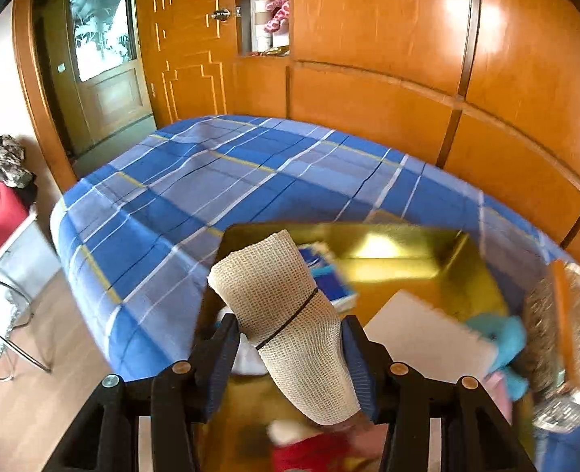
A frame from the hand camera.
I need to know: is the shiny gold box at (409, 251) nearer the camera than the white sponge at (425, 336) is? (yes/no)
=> No.
